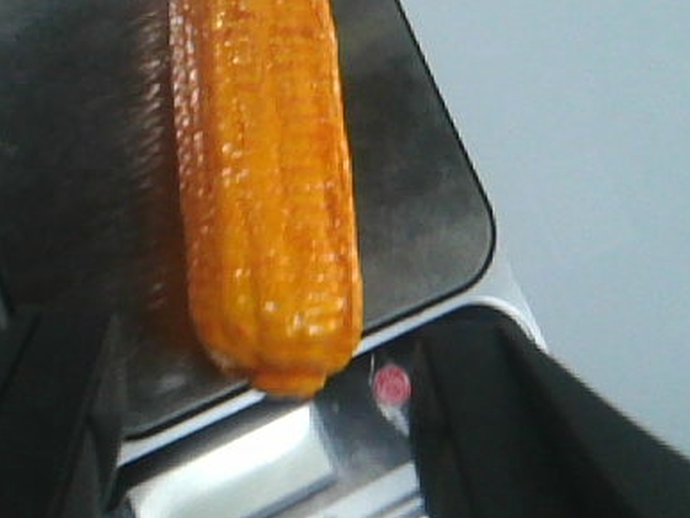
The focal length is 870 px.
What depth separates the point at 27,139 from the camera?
0.686 ft

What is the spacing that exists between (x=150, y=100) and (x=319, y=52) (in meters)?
0.050

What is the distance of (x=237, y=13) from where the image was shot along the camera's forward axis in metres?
0.197

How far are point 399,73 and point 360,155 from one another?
0.030m

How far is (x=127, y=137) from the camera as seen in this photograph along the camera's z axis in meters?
0.220

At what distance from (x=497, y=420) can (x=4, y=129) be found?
0.156 metres

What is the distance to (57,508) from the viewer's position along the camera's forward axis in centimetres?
8.1

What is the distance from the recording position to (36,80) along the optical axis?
0.212 m

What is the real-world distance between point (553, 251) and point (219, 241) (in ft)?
0.520

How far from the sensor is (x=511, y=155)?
1.030 ft

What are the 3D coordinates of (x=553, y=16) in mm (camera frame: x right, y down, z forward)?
(80, -93, 334)

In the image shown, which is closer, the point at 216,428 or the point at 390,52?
the point at 216,428

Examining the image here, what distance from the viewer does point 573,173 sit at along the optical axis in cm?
32.3

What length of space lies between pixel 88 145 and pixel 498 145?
155 mm

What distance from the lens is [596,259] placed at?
0.320 meters

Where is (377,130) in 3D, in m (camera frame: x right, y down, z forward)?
(0.010, -0.037, 0.250)

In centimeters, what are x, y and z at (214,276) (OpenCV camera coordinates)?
(-2.9, 0.4, 19.0)

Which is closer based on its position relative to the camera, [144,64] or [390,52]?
[144,64]

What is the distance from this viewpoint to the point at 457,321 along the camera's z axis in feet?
0.874

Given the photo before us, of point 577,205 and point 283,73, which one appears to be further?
point 577,205

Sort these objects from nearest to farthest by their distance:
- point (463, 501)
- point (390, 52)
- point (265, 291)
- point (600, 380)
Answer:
point (463, 501) → point (265, 291) → point (390, 52) → point (600, 380)

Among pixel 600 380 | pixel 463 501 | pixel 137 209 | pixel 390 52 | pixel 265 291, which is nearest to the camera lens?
pixel 463 501

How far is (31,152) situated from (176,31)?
0.153 feet
